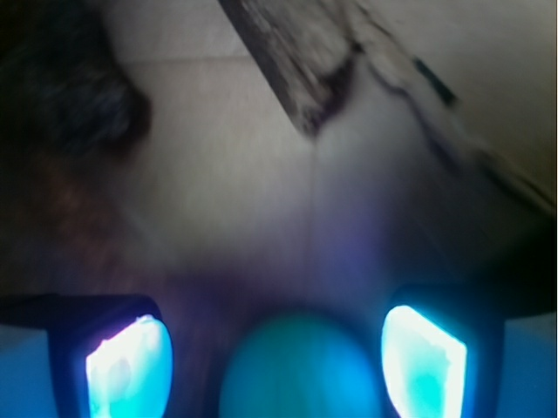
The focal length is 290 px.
Of the two, the spot at pixel (255, 64) and the spot at pixel (229, 308), the one nearest the camera is the spot at pixel (255, 64).
Relative to the camera, the spot at pixel (255, 144) sits at a depth of 76 mm.
The spot at pixel (361, 152) and the spot at pixel (255, 144) are 27 mm apart.
The camera's distance to the spot at pixel (361, 152) comes out to 69 mm.
From the look of it, the spot at pixel (411, 108) is 63 mm from the camera.
The range from the camera to the spot at pixel (294, 106) is 60 mm.
The spot at pixel (90, 24) is at a depth of 72 mm.
